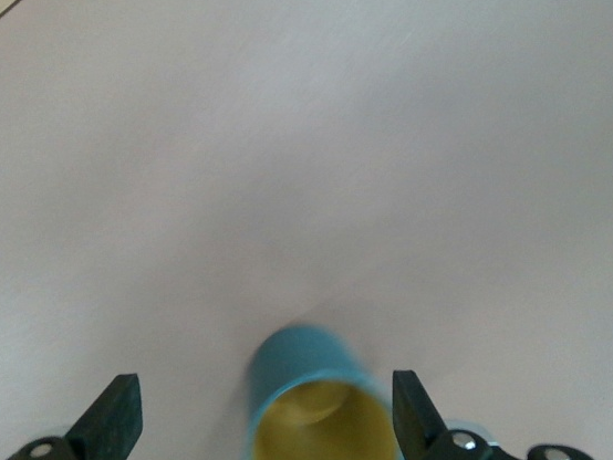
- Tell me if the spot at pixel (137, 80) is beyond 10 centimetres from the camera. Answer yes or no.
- yes
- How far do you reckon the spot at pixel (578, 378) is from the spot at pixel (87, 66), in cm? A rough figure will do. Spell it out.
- forty-three centimetres
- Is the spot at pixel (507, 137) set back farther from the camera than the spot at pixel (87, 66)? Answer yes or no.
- yes
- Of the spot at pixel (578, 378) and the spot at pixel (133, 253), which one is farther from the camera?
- the spot at pixel (578, 378)
